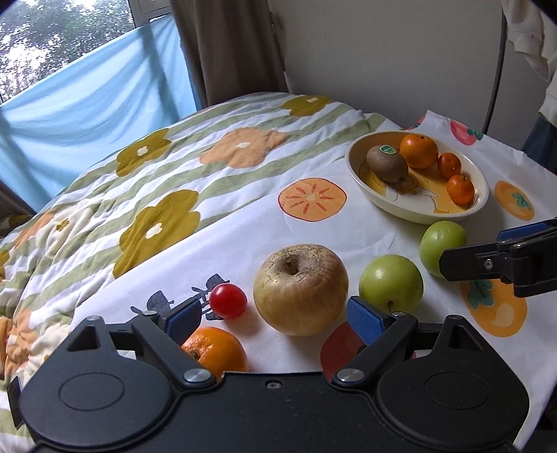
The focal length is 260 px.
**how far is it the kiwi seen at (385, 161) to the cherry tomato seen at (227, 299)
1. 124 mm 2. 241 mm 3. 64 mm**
2

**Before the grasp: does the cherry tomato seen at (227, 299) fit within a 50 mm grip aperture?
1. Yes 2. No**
1

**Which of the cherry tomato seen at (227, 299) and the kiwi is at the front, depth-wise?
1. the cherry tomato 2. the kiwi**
1

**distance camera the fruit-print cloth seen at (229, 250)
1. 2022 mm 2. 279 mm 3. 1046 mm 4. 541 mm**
2

